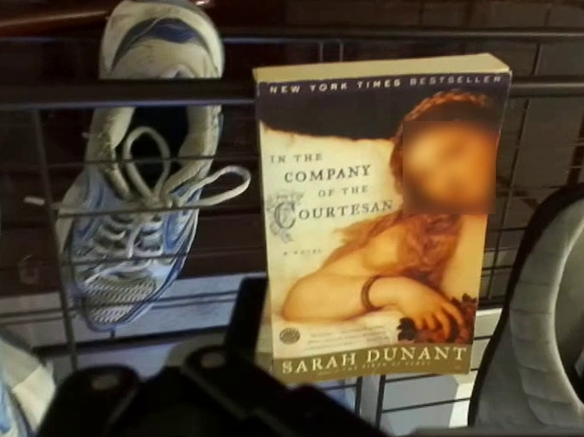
<question>Which arrow key, right or left, moves a cursor on this image from the book toward the sneaker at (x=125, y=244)? Format: JSON</question>
<answer>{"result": "left"}</answer>
<question>After a 90-degree clockwise rotation of the image, is the book positioned above or below the sneaker? Format: JSON</question>
<answer>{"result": "below"}</answer>
